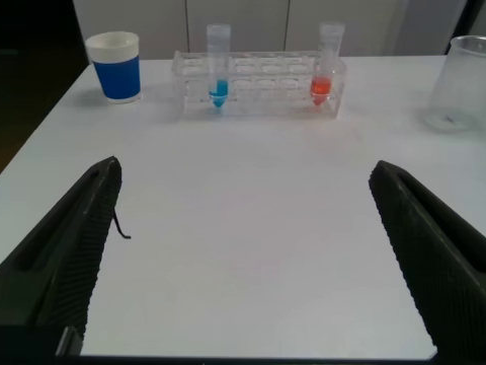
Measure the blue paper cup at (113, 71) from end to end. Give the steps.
Physical size ~ 10.7 cm
Opposite edges: (111, 33), (115, 102)
Size in the image = sqrt((115 - 111)**2 + (102 - 33)**2) = 69 px
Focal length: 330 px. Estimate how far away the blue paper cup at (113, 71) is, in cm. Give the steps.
Depth = focal length * physical size / size in the image = 330 * 10.7 / 69 = 51.2 cm
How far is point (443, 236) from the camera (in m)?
0.080
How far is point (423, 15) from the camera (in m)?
1.173
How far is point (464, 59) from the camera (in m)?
0.394
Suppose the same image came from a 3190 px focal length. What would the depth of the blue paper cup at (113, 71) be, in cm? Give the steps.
Depth = focal length * physical size / size in the image = 3190 * 10.7 / 69 = 494.7 cm
